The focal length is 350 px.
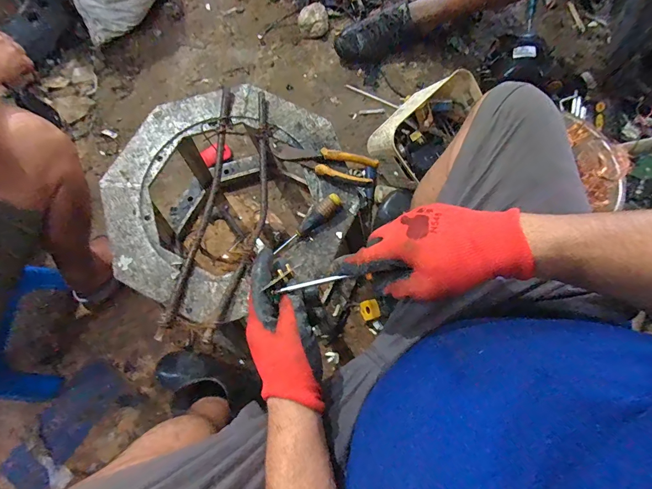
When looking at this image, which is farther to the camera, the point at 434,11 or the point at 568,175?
the point at 434,11

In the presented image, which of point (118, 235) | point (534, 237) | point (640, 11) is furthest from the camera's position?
point (640, 11)

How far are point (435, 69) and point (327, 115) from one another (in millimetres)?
359

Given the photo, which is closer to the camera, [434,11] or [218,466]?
[218,466]

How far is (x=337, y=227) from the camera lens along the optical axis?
554mm

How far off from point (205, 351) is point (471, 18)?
1.21 meters

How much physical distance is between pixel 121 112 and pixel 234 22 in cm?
44.4

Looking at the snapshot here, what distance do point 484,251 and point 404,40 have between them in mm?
932

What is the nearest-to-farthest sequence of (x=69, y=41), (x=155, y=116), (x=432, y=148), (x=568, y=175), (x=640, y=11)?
(x=568, y=175) < (x=155, y=116) < (x=432, y=148) < (x=640, y=11) < (x=69, y=41)

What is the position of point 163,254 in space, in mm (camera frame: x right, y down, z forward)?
(-253, 16, 543)

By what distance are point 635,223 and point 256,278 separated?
347mm

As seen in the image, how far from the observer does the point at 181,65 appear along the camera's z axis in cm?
106.0

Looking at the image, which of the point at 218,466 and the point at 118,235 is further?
the point at 118,235

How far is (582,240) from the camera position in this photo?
0.28 m

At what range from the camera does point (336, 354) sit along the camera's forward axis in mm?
828

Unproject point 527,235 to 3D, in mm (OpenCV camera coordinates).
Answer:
(163, -7, 282)

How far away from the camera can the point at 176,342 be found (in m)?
0.83

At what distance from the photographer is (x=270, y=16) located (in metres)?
1.09

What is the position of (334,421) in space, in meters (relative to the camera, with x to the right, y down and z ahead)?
(0.009, 0.192, 0.378)

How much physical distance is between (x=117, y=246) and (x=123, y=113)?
70.3cm

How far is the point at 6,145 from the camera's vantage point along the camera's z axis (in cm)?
48.9

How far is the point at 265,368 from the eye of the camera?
348mm

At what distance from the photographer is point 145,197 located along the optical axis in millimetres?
566
